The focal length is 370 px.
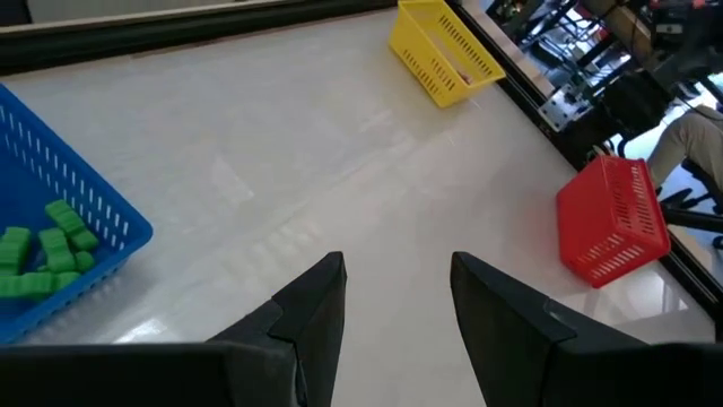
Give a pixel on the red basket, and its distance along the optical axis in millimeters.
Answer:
(611, 221), 419 millimeters

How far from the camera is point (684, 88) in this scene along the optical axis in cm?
47.6

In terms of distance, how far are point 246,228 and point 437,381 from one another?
0.682 feet

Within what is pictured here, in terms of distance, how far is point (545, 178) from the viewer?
57.4cm

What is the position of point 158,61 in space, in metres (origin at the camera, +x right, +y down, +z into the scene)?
(-0.189, -0.133, 0.332)

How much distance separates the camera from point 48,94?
272 mm

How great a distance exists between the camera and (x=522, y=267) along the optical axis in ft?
1.45

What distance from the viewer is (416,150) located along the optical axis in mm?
448

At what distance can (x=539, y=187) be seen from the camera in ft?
1.81

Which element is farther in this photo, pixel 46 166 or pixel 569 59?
pixel 569 59

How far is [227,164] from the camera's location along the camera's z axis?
1.040ft

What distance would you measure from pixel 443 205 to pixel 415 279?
0.11m

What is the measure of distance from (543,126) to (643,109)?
5.75 inches

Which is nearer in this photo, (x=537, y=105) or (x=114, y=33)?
(x=114, y=33)

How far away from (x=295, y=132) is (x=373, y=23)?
11.17 inches

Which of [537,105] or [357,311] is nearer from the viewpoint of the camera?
[357,311]

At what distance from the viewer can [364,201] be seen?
37.1 cm

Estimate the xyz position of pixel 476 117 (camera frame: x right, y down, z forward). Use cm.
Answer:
(16.9, -13.6, 55.7)
